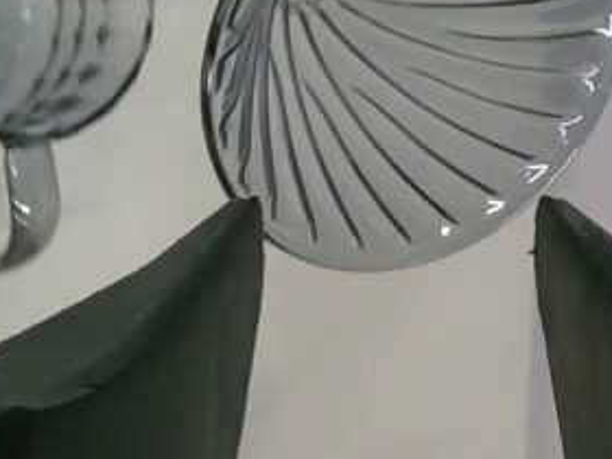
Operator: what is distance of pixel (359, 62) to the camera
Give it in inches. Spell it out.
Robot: eight inches
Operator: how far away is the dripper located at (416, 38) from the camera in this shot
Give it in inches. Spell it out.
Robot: eight inches
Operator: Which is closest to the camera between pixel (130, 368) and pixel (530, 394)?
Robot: pixel (130, 368)
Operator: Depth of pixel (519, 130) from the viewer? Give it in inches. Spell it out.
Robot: eight inches
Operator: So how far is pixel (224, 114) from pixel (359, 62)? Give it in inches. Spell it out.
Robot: two inches
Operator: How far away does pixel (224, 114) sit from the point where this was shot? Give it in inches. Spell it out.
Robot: seven inches
